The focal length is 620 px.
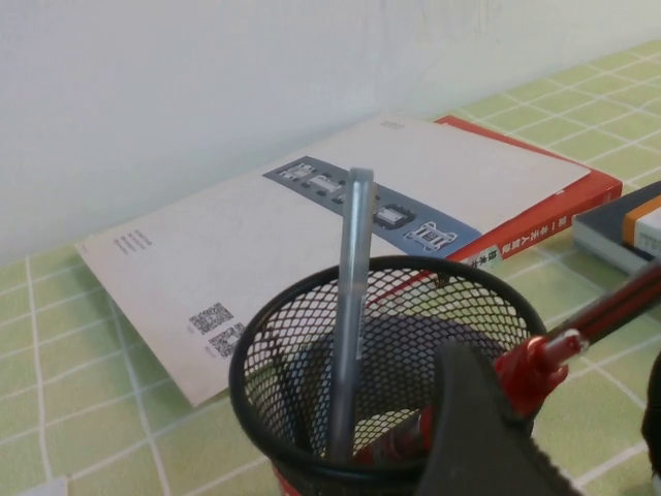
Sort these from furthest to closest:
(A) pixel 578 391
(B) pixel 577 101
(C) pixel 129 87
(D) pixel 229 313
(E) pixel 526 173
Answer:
(B) pixel 577 101 → (C) pixel 129 87 → (E) pixel 526 173 → (D) pixel 229 313 → (A) pixel 578 391

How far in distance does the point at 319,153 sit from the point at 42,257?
227 millimetres

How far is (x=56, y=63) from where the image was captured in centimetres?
44.0

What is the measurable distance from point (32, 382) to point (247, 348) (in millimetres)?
217

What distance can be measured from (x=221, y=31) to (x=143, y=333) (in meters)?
0.250

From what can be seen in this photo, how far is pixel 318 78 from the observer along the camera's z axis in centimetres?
52.6

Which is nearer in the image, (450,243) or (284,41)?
(450,243)

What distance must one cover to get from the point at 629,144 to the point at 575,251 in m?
0.152

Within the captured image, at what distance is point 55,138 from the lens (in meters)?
0.464

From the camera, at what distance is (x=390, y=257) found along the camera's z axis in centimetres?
21.6

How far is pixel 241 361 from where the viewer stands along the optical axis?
184 millimetres

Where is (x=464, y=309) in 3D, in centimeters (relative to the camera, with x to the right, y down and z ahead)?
(4.7, 1.8, 20.9)

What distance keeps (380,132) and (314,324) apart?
13.19 inches

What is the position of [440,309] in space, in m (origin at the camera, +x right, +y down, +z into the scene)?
(0.040, 0.018, 0.215)

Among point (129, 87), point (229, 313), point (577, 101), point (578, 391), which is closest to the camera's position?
point (578, 391)

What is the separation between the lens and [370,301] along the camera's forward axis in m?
0.221

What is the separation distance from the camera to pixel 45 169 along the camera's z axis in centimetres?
47.2

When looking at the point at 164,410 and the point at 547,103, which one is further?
the point at 547,103

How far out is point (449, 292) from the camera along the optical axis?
0.689 ft

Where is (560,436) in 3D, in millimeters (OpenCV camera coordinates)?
(97, 74, 260)

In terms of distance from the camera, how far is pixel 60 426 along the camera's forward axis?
318mm

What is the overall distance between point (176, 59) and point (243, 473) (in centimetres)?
32.2
